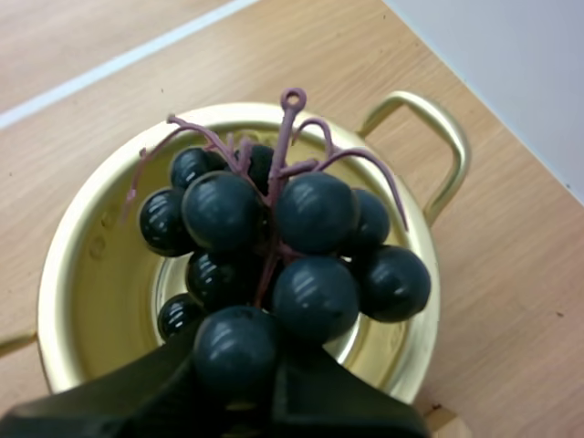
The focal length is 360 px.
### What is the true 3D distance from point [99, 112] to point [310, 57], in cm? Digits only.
16.4

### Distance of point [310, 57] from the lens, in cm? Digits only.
26.9

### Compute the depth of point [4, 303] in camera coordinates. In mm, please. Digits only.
218

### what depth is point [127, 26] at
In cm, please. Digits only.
28.9

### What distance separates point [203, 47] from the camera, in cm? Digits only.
27.8

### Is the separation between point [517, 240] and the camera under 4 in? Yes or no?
no

